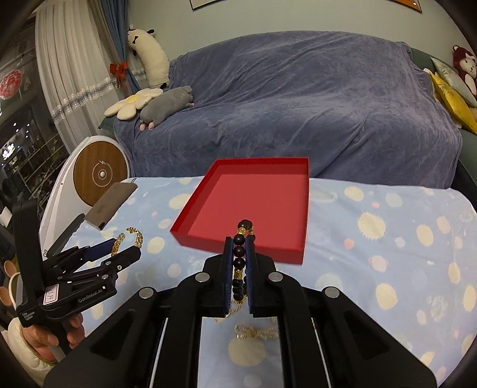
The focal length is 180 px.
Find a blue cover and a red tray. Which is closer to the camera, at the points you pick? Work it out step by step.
Blue cover: at (348, 101), depth: about 75.1 cm
Red tray: at (265, 192), depth: about 41.6 cm
Compare the depths: 41.6 < 75.1
Closer: red tray
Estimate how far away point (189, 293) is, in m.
0.062
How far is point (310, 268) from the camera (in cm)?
25.9
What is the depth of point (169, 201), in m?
0.466
